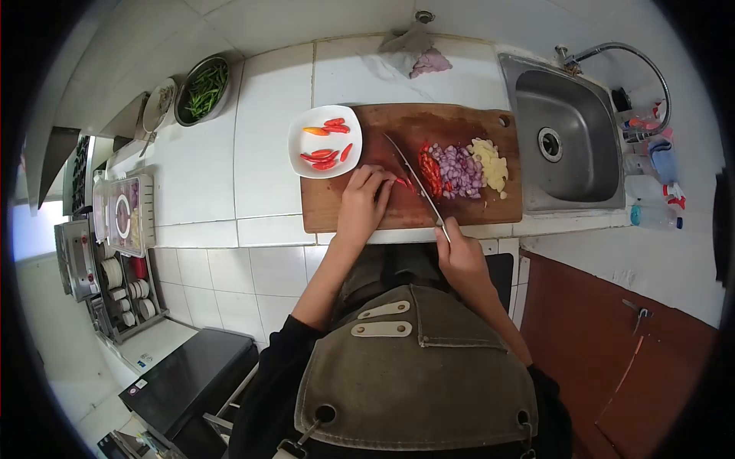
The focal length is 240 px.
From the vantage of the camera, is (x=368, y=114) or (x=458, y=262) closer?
(x=458, y=262)

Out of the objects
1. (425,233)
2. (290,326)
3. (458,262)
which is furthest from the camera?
(425,233)

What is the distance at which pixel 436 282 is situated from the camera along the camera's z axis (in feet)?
1.341

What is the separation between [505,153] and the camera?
37.7 centimetres

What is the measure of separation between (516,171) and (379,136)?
10.73 inches

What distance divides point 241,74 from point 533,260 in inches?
66.53

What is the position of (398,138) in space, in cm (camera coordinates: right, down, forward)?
(4.3, -15.3, 38.2)

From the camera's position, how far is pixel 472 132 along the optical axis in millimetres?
376

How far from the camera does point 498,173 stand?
36.9 centimetres

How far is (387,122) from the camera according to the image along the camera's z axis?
0.378 m

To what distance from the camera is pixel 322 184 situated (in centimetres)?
39.7

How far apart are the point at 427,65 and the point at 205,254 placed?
1.704 m

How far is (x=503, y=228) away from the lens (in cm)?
42.1

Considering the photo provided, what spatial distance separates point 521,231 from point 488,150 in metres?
0.191

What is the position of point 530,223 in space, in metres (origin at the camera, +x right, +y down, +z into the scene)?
(0.336, -0.009, 0.417)

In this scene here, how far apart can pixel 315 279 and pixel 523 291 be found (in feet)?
5.042

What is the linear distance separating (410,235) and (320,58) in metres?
0.425

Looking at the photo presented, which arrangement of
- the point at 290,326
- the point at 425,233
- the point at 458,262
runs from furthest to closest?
1. the point at 425,233
2. the point at 290,326
3. the point at 458,262

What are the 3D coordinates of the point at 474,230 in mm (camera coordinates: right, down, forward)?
(197, 5, 427)

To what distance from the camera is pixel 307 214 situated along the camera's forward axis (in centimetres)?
40.7

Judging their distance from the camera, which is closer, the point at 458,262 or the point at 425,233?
the point at 458,262

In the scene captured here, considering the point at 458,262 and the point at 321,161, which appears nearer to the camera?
the point at 458,262

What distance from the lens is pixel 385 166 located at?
1.278ft
